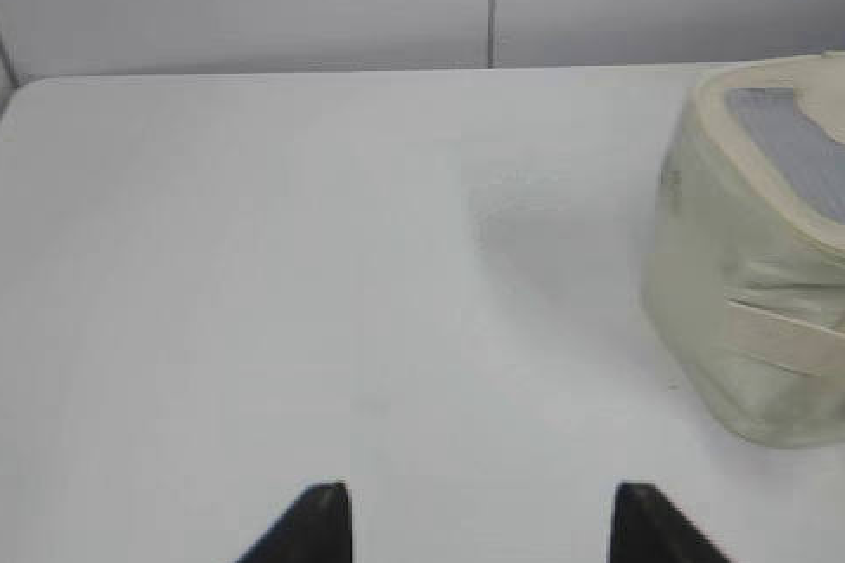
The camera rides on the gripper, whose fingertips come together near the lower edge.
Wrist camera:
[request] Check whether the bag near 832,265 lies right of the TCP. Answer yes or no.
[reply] yes
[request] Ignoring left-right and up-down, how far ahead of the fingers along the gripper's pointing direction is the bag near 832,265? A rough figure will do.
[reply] 17 cm
